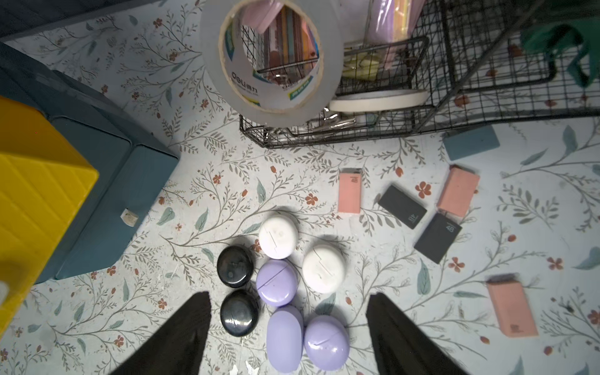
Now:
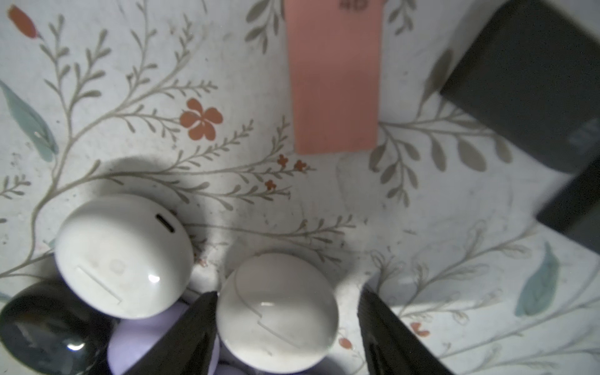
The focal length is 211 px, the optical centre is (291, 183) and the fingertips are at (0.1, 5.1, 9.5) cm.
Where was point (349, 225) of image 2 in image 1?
[352, 240]
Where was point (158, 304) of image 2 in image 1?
[286, 253]
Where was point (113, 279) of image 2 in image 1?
[277, 238]
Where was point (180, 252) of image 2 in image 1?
[297, 236]
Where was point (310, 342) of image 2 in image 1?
[336, 275]
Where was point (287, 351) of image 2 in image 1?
[327, 277]
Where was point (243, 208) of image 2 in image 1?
[317, 228]
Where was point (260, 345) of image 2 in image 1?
[317, 272]
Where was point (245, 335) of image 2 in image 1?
[313, 267]
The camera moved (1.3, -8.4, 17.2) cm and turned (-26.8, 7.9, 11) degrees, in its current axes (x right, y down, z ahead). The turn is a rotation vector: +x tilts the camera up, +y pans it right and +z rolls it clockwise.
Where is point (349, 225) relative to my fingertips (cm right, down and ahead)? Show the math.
Match in image 1: (352, 240)
Lens distortion: small, but non-square pixels can throw off triangulation
Estimated depth ≈ 8.4 cm
Right of the camera ≈ 2.3 cm
Down from the camera ≈ 1.5 cm
Offset = (right, down, depth) - fingertips = (2.3, 1.5, 8.4) - (0.1, 5.1, 9.5) = (2.2, -3.6, -1.1) cm
Between the fingers? no
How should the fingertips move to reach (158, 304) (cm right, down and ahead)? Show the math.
Match in image 1: (286, 253)
Lens distortion: small
Corrected for the turn = (286, 253) rotated by (26.8, -7.9, -11) degrees = (261, 155)
Shift in y = 155 - 304 = -149 px
Pixels from centre = 155 - 183 = -28 px
Depth = (focal length × move down - pixels from centre × move ahead) / shift = (211 × (-8.4) - (-28) × 17.2) / (-149) = (-1772.4 - (-481.6)) / (-149) = -1290.8 / (-149) = 8.7 cm
Right of the camera ≈ -5.4 cm
Down from the camera ≈ 4.7 cm
Offset = (right, down, depth) - fingertips = (-5.4, 4.7, 8.7) - (0.1, 5.1, 9.5) = (-5.5, -0.4, -0.8) cm
Between the fingers? no
